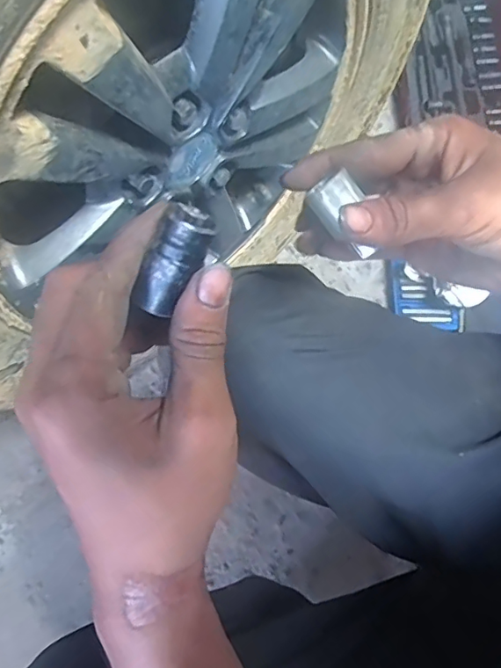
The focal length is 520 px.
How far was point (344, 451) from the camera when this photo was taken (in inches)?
10.98

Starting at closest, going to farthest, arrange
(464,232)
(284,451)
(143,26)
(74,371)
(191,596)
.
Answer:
(74,371) → (191,596) → (464,232) → (284,451) → (143,26)

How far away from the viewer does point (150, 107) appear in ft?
1.254

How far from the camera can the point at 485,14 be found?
0.983m

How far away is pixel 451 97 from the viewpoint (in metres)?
0.911

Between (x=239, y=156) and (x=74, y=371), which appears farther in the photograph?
(x=239, y=156)

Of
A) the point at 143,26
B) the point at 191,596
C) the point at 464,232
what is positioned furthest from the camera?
the point at 143,26

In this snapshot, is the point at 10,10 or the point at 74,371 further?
the point at 10,10

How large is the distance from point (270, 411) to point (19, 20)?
236 mm

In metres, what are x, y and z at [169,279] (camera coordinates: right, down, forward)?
(-0.030, -0.020, 0.192)

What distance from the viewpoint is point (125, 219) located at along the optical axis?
46.1cm

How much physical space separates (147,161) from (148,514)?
31.7 cm

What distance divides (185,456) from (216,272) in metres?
0.068

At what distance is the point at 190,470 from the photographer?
0.620 ft

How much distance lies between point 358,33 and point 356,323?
1.177ft

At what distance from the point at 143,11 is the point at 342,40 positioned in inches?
8.66

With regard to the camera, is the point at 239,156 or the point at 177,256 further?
the point at 239,156

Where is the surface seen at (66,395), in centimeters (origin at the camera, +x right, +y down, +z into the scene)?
(-6.2, 2.1, 17.6)

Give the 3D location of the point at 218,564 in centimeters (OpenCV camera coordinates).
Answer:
(-4.4, 32.0, 72.0)

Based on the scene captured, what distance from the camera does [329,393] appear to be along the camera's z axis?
0.270 meters

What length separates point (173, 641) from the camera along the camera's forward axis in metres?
0.196

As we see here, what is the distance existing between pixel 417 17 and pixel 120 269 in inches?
20.14

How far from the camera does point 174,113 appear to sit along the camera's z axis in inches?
16.76
